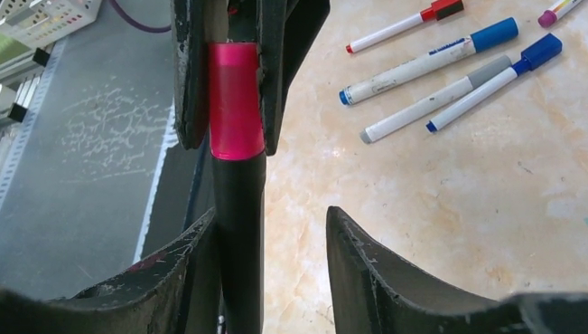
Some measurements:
1. Which one is deeper in the image, the black highlighter located at (239,242) or the spot at pixel (161,160)?
the spot at pixel (161,160)
2. Which one is less deep in the scene, the spot at pixel (378,243) or the spot at pixel (4,125)?
the spot at pixel (378,243)
3. Please verify whether the lens is less than 0.2 m from the spot at pixel (291,309). (Y/N)
N
4. With the spot at pixel (527,104) as zero, what's the depth of the spot at pixel (31,277) (meters)?
0.213 m
5. does the camera sit more than 0.15 m from the spot at pixel (363,205)
(Y/N)
Y
6. How far off is the spot at pixel (378,243) from the black highlighter located at (239,242) (meters)?
0.042 m
